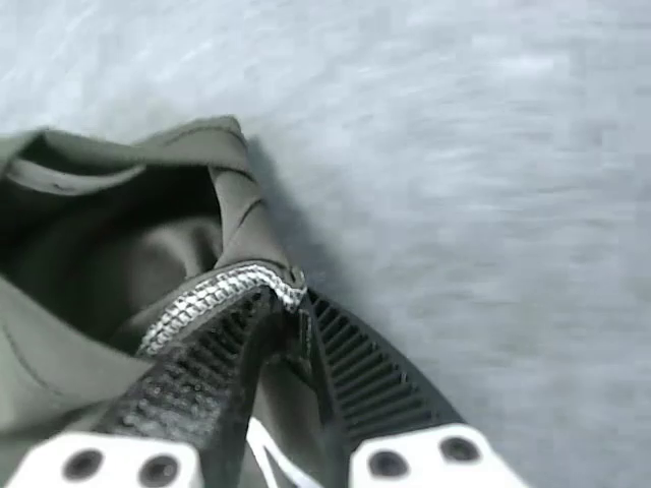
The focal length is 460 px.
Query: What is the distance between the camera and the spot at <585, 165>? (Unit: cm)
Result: 13.9 centimeters
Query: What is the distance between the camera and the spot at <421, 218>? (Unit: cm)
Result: 14.8 centimeters
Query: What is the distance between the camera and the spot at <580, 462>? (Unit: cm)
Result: 12.9 centimeters
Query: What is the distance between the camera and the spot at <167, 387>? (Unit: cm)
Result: 9.3 centimeters
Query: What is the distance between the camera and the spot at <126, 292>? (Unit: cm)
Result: 15.7 centimeters
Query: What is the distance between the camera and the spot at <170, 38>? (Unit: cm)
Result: 17.8 centimeters
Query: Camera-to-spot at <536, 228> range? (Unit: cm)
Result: 13.9 centimeters
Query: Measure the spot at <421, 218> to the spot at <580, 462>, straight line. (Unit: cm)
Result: 8.2 centimeters
